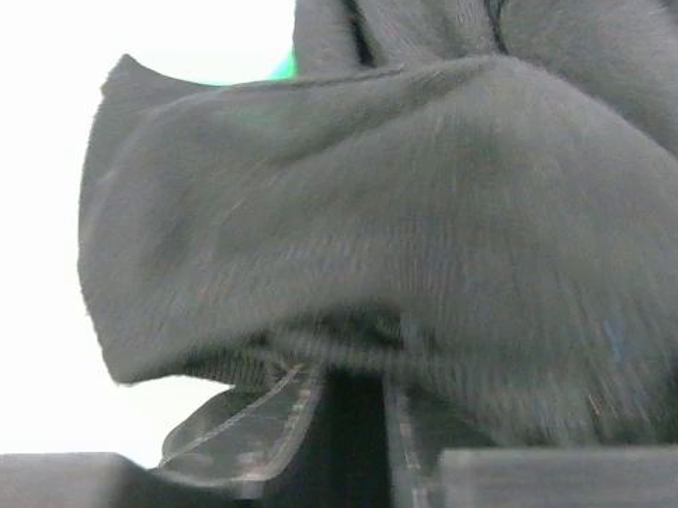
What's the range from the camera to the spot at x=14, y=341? 0.250 metres.
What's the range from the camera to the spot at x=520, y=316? 0.093 metres.
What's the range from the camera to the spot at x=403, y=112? 0.113 metres.
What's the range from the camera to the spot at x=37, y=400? 0.251 metres.
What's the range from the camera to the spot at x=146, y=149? 0.135 metres.
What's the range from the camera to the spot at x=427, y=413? 0.093 metres.
